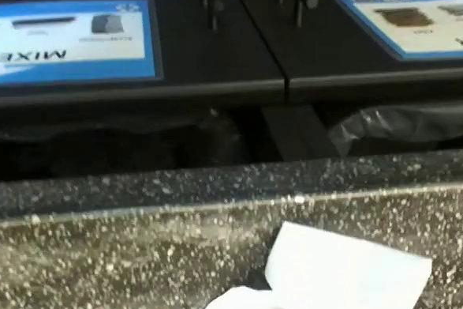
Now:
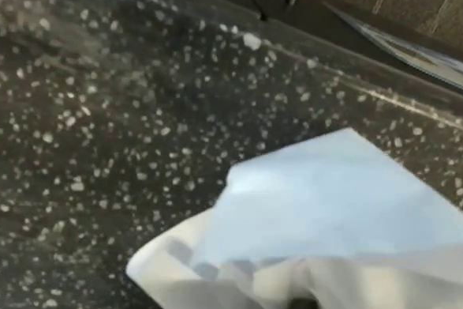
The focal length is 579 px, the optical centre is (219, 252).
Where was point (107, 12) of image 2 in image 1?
[226, 214]
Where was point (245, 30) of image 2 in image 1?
[295, 194]
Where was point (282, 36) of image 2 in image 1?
[314, 186]
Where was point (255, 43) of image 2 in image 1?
[301, 199]
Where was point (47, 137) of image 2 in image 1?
[213, 272]
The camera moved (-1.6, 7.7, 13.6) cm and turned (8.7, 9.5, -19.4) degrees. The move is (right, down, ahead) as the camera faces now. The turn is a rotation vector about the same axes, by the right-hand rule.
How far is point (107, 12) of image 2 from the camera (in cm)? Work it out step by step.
In image 1: (226, 214)
Lens distortion: small
Without the rotation = (226, 214) rotated by (-8.7, -9.5, 19.4) degrees = (128, 289)
Disparity in y = 289 - 12 = 277 px
Pixels from centre = 289 - 252 = 37 px
Depth = (focal length · move down - pixels from centre · move ahead) / disparity = (579 · 7.7 - 37 · 13.6) / 277 = (4458.3 - 503.2) / 277 = 3955.1 / 277 = 14.3 cm
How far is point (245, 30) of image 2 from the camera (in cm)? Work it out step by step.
In image 1: (295, 194)
Lens distortion: small
Without the rotation = (295, 194) rotated by (-8.7, -9.5, 19.4) degrees = (200, 293)
Disparity in y = 293 - 30 = 263 px
Pixels from centre = 293 - 252 = 41 px
Depth = (focal length · move down - pixels from centre · move ahead) / disparity = (579 · 7.7 - 41 · 13.6) / 263 = (4458.3 - 557.6) / 263 = 3900.7 / 263 = 14.8 cm
